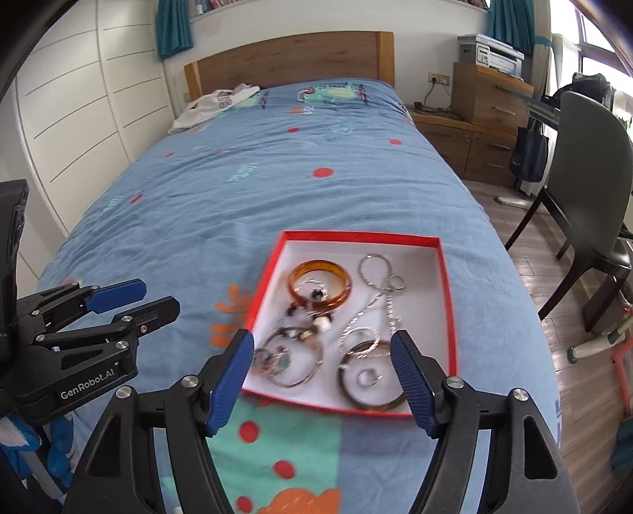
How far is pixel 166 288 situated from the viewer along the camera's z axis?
1.017 ft

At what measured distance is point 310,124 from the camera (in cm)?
78.8

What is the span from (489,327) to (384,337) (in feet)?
0.43

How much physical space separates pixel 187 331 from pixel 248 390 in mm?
116

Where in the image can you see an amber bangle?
[319,284]

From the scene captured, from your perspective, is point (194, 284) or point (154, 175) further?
point (154, 175)

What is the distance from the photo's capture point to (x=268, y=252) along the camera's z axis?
1.122 feet

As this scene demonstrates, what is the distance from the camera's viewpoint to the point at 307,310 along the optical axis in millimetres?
275

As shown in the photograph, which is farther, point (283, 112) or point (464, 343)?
point (283, 112)

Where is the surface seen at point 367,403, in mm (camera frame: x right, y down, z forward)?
(42, 124, 201)

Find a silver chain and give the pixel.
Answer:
(383,290)

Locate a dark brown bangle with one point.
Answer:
(372, 379)

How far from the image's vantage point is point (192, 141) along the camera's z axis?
862mm

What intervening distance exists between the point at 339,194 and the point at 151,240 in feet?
1.24

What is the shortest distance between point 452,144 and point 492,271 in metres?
1.40

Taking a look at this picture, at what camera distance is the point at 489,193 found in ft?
4.29

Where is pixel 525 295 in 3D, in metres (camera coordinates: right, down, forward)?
(0.293, 0.037, 0.261)

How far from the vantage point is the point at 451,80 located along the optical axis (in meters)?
1.19

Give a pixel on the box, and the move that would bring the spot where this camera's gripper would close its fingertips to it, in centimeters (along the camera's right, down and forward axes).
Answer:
[445, 284], offset (13.1, -2.1, 11.0)

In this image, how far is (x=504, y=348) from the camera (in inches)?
8.23

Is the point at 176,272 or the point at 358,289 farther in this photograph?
the point at 176,272
